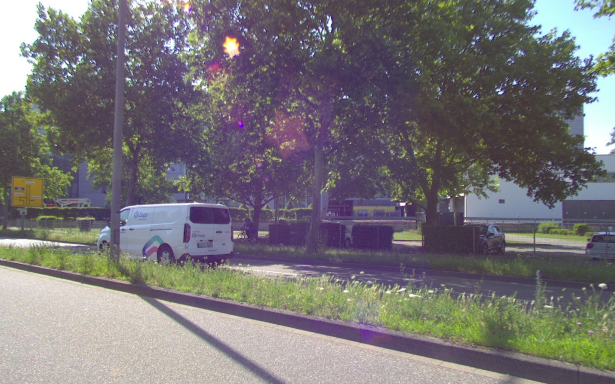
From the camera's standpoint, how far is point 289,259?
15896 mm

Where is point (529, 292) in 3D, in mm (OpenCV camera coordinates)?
(4710, 2088, 9445)

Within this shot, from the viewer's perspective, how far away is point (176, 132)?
27055 mm

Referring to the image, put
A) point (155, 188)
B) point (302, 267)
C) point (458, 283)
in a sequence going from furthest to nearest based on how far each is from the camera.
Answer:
1. point (155, 188)
2. point (302, 267)
3. point (458, 283)

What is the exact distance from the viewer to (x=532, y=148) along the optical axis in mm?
22355

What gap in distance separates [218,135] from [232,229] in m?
25.2

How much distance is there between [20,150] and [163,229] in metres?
40.2

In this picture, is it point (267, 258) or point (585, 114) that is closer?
point (267, 258)

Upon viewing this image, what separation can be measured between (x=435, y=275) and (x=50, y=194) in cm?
4641

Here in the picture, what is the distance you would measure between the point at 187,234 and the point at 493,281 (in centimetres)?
811

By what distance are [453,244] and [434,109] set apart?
8579mm

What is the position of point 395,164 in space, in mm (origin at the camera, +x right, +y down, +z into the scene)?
(4021, -1216, 20077)

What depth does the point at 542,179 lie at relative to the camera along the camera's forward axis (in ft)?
71.8

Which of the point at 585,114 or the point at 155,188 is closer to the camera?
the point at 585,114

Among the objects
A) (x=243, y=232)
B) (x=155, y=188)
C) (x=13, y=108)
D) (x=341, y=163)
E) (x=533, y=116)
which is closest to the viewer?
(x=243, y=232)

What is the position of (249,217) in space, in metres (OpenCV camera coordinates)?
(-1.68, 0.72, 12.23)

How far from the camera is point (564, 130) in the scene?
19.6m

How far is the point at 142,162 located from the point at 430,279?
20857 mm

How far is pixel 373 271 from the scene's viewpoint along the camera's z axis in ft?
44.5

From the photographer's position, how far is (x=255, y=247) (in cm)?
1233

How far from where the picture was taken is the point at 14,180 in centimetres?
3733

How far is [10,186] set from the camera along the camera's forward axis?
150 feet

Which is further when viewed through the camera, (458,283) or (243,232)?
(243,232)
